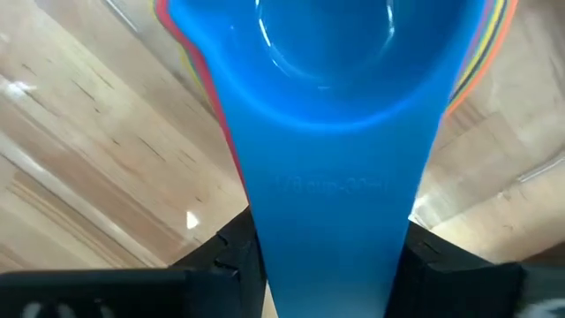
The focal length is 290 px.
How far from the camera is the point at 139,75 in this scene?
0.147m

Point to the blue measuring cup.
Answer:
(327, 79)

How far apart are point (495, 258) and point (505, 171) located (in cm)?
6.2

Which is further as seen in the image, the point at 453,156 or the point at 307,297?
the point at 453,156

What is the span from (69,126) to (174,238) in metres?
0.093

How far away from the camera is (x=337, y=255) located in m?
0.073

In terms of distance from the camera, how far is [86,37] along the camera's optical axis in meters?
0.141

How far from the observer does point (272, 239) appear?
7.2 centimetres

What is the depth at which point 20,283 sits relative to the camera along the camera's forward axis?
0.035 meters

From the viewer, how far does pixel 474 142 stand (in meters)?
0.148

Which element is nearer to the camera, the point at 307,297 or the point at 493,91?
the point at 307,297

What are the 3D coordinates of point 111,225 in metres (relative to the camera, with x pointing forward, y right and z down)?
(0.193, -0.119, 0.044)

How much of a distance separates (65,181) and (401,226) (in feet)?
0.664

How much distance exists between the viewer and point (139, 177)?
17.4cm

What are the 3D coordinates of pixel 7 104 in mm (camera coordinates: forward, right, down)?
(161, -159, -31)

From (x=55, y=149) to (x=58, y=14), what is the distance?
78 millimetres

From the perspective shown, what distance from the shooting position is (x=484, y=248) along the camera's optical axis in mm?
176

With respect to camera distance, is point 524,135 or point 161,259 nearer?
point 524,135
